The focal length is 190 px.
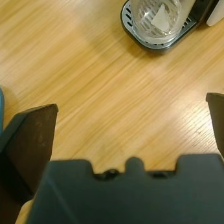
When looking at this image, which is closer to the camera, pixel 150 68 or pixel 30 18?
pixel 150 68

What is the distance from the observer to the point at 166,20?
0.645 ft

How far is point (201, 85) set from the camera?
0.825 ft

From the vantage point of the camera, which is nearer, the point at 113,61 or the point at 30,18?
the point at 113,61

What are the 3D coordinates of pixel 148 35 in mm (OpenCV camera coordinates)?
(43, -90, 226)

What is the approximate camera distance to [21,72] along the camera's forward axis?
27.5 centimetres

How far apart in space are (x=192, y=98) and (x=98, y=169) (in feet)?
0.505

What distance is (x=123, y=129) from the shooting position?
24.9 centimetres

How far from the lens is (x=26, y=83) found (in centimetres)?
27.1

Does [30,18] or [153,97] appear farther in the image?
[30,18]

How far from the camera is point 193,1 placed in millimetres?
182

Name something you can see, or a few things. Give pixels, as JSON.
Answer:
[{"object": "drip tray", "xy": [127, 17]}]

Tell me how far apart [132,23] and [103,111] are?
115 mm

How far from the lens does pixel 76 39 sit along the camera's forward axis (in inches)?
10.95

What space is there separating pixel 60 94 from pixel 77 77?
3.2cm

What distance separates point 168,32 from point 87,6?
13.4 centimetres

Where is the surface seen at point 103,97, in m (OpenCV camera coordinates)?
(-0.011, -0.019, 0.259)

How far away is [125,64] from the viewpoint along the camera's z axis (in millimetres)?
265
